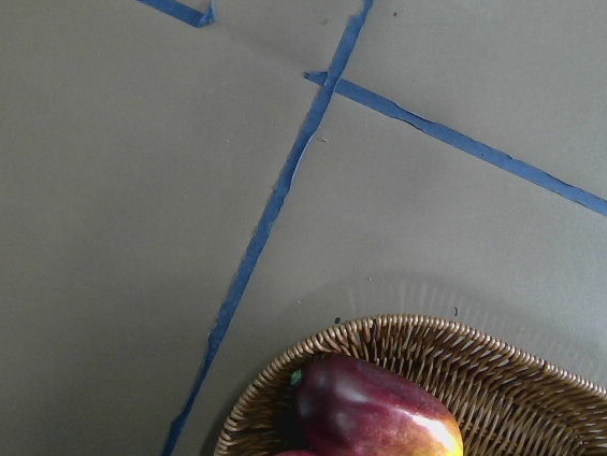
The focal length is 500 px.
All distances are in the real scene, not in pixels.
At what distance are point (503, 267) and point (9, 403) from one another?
35.4 centimetres

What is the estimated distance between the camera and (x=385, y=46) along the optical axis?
33.2 cm

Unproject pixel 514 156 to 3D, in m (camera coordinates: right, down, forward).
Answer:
(0.144, -0.049, 0.336)

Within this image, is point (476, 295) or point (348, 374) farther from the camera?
point (476, 295)

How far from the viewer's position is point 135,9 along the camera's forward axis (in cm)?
33.1

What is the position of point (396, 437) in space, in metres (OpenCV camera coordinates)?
(0.053, 0.119, 0.278)

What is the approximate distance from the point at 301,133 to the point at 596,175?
205 mm

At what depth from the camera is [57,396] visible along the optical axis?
13.57 inches

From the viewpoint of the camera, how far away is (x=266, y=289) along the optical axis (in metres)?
0.340

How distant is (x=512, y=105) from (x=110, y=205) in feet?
0.918

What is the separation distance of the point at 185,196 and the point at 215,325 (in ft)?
0.296

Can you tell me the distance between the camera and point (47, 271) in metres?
0.341

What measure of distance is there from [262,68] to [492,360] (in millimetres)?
241

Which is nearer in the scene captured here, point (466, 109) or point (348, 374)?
point (348, 374)

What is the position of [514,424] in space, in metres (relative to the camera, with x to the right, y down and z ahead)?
(0.146, 0.136, 0.336)

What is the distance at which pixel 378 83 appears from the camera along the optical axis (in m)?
0.333

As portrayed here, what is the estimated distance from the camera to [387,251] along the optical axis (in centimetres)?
33.9

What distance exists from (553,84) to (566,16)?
0.149 ft

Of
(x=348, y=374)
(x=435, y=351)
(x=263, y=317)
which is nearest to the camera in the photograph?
(x=348, y=374)

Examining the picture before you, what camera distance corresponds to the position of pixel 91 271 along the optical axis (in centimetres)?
34.0

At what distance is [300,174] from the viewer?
33.6 centimetres

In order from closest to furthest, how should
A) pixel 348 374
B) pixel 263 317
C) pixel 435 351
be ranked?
pixel 348 374, pixel 435 351, pixel 263 317
